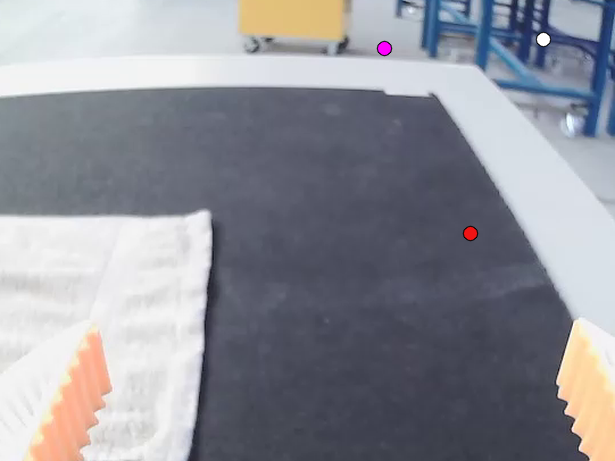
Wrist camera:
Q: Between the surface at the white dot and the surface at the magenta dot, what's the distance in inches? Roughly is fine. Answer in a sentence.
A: The vector from the surface at the white dot to the surface at the magenta dot has a length of 46 in.
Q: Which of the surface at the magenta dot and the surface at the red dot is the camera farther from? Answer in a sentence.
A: Comparing the surface at the magenta dot with the surface at the red dot, the object at greater depth is the surface at the magenta dot.
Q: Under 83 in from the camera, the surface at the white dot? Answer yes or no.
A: no
